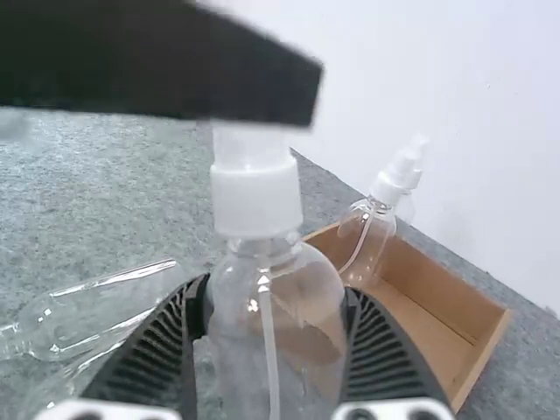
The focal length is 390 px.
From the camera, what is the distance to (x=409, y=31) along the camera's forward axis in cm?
44.8

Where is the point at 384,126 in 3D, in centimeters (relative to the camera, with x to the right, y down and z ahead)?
(12.1, -10.7, 49.9)

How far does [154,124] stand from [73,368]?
1.235 feet

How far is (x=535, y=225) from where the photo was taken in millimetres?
420

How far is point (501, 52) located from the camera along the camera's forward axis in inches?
15.62

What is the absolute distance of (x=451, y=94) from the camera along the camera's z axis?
43.8 cm

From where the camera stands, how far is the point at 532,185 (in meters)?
0.411

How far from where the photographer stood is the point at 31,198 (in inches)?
14.11

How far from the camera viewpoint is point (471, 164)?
0.445m

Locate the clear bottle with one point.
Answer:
[263, 280]

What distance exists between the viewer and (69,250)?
319mm

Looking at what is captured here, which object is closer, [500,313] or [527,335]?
[500,313]

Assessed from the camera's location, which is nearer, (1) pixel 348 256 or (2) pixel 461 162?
(1) pixel 348 256

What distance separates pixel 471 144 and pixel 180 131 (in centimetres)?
37.3

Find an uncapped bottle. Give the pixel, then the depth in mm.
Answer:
(87,307), 282 mm

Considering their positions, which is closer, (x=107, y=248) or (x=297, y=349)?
(x=297, y=349)

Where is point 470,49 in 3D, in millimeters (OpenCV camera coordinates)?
(190, -169, 414)

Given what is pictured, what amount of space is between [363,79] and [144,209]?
1.015 ft

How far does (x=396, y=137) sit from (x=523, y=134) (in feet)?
0.452
